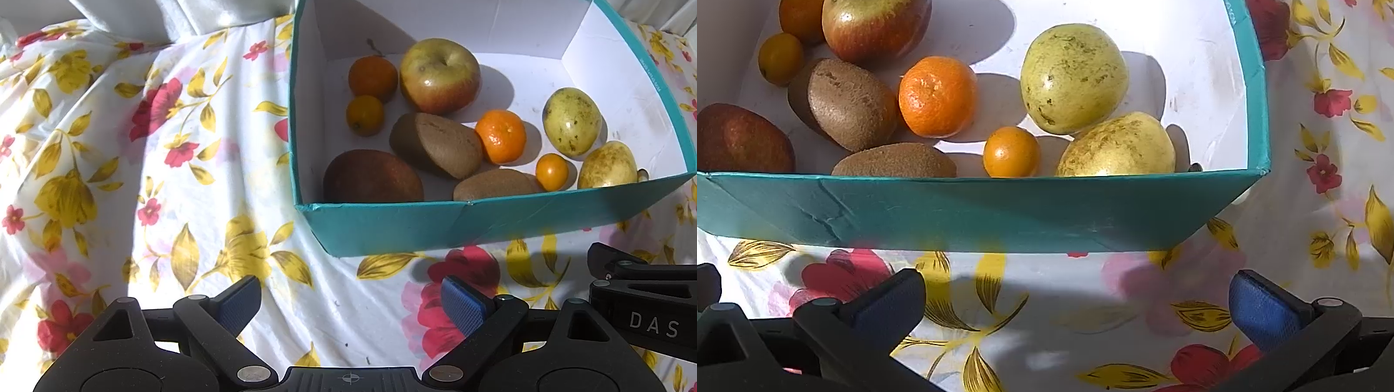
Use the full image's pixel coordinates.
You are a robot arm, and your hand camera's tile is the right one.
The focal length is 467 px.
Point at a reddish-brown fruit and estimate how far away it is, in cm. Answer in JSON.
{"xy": [739, 141], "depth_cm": 18.0}
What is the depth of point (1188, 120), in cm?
24.2
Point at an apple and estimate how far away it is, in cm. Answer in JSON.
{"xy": [876, 8], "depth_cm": 22.6}
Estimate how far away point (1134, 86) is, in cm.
28.8
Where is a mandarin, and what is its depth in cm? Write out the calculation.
Pixel: (936, 95)
Edge pixels: (935, 138), (940, 56)
Span in the image = sqrt((940 - 935)^2 + (138 - 56)^2) = 82 px
Actual span ≈ 4.4 cm
Depth = focal length * actual span / span in the image = 467 * 4.4 / 82 = 25.1 cm
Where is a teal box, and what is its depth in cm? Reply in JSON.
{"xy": [957, 213], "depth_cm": 16.7}
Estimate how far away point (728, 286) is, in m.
0.203
